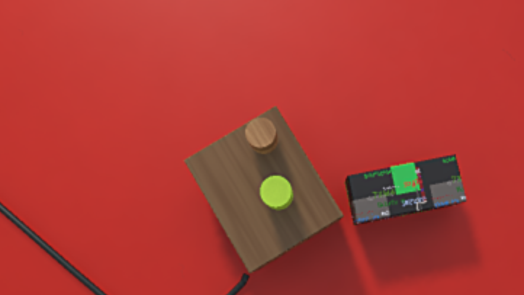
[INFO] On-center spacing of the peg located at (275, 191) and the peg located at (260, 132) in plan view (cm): 3.6 cm
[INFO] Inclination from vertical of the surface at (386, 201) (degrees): 90°
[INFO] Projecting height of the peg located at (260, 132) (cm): 2.1 cm
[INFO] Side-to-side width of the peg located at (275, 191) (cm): 1.8 cm
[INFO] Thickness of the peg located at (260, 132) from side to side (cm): 1.8 cm
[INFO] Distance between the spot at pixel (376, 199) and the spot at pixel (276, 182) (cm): 7.2 cm
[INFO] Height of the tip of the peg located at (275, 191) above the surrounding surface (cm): 2.3 cm
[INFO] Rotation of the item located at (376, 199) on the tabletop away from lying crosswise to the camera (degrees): 10°
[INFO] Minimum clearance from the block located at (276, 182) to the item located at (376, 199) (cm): 0.8 cm
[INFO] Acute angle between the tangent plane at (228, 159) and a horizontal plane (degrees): 0°
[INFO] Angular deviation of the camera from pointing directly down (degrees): 12°
